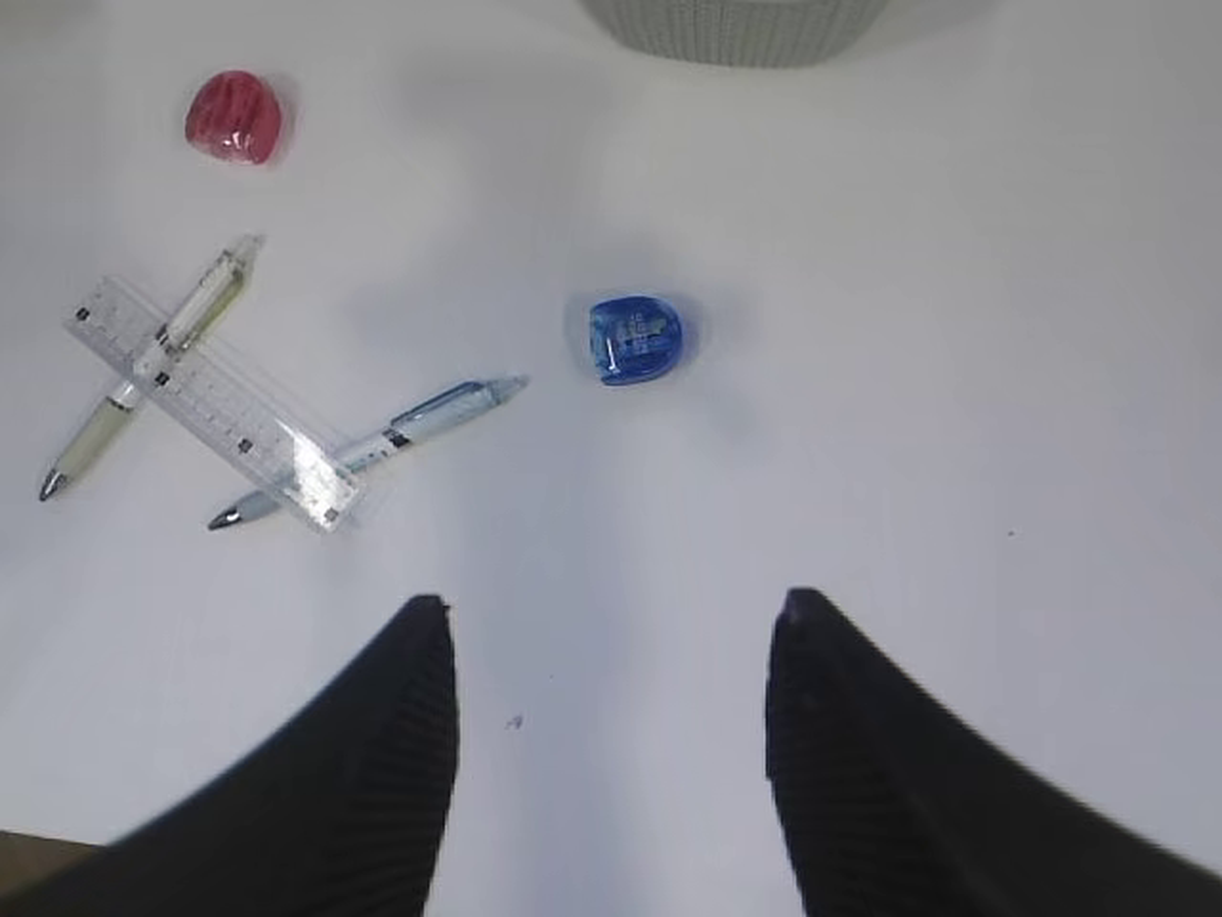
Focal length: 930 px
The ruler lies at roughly 428 millimetres from the camera.
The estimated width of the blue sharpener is 41 millimetres.
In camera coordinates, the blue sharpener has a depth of 403 millimetres.
